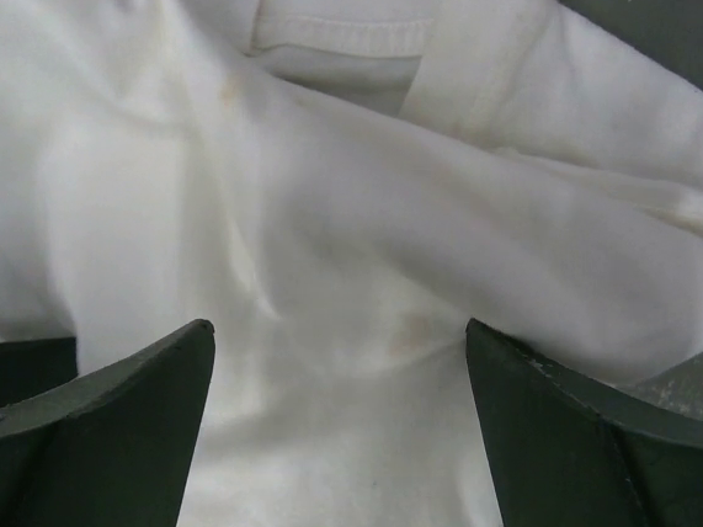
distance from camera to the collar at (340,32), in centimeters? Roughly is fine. 15 centimeters or so.
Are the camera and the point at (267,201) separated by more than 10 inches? Nope
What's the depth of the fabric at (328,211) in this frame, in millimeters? Its depth is about 138 millimeters.
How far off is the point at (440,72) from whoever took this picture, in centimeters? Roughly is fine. 13 centimeters.
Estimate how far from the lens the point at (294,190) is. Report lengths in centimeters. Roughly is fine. I'd estimate 14 centimeters.
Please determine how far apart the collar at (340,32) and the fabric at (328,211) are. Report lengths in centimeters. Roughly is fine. That's roughly 6 centimeters.
